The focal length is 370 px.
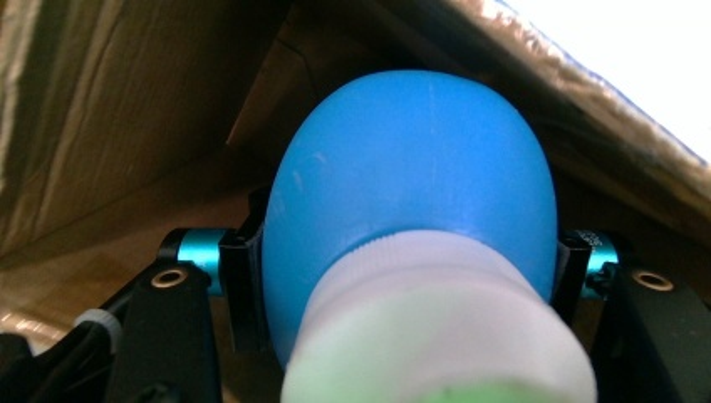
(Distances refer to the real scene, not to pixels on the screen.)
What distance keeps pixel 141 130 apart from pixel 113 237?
0.033 metres

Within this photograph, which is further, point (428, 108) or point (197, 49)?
point (197, 49)

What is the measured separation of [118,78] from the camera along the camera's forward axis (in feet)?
0.283

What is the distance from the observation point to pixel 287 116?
8.71 inches

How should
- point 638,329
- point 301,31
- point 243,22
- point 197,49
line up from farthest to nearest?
1. point 301,31
2. point 243,22
3. point 197,49
4. point 638,329

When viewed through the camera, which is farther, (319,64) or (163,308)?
(319,64)

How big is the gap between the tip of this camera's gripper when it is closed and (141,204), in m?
0.085

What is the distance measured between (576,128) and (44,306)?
0.114 metres

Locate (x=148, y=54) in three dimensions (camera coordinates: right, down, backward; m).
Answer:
(-0.054, -0.038, -0.093)

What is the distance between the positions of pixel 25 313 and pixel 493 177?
97mm

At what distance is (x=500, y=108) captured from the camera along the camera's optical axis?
0.242 ft

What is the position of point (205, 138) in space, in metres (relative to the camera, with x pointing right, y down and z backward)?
(-0.074, -0.031, -0.178)

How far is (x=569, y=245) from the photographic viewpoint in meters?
0.083

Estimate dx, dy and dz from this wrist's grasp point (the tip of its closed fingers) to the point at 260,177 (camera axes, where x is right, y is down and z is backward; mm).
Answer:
(-64, -21, -95)

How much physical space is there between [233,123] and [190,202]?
0.298 ft

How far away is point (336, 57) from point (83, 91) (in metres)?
0.153

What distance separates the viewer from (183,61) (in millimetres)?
115

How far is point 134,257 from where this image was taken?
0.102 meters

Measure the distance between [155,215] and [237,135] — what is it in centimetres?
11.2

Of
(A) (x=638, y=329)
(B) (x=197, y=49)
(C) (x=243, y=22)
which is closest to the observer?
(A) (x=638, y=329)

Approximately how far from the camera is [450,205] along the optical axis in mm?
67

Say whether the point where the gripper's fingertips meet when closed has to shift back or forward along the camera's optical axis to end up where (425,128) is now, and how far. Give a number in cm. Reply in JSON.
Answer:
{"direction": "back", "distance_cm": 4.4}

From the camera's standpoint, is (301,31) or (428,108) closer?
(428,108)

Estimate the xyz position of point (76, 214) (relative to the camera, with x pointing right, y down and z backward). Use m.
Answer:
(-0.077, 0.003, -0.099)

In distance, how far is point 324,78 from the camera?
21.4cm

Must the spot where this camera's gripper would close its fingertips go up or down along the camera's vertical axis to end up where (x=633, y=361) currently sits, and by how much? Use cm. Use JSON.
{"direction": "down", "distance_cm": 2.0}

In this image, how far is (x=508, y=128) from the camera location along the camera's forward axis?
2.89 inches
